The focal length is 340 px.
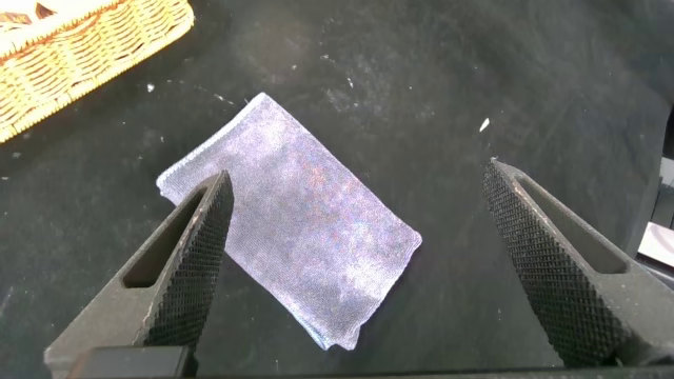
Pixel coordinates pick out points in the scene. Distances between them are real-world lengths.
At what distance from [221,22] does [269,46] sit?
0.05 meters

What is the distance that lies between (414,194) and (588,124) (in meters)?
0.26

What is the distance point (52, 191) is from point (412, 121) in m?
0.29

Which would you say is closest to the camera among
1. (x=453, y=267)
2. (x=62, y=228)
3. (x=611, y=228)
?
(x=62, y=228)

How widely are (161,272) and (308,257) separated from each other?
6.83 inches

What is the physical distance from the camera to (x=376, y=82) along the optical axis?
336 mm

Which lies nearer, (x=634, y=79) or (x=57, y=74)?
(x=57, y=74)

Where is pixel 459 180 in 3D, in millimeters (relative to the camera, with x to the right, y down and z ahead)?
(121, -7, 317)

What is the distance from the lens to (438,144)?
32.7 centimetres

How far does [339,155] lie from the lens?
11.63 inches

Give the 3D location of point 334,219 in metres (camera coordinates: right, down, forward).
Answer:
(0.003, 0.024, 0.261)

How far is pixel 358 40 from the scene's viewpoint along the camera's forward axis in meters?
0.35

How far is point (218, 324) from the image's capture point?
0.749 feet

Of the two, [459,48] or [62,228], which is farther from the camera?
[459,48]

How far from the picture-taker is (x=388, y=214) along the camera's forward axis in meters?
0.28

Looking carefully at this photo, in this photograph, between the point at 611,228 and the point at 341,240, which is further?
the point at 611,228

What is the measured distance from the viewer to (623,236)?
0.34 metres

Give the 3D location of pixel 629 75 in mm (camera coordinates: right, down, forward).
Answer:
(395, -149, 445)

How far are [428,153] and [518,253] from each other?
0.749ft

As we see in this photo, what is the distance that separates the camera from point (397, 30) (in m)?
0.37

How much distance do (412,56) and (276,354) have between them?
0.31 meters

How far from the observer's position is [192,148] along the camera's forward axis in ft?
0.86

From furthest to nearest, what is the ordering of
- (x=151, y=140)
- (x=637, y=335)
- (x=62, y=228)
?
(x=151, y=140)
(x=62, y=228)
(x=637, y=335)
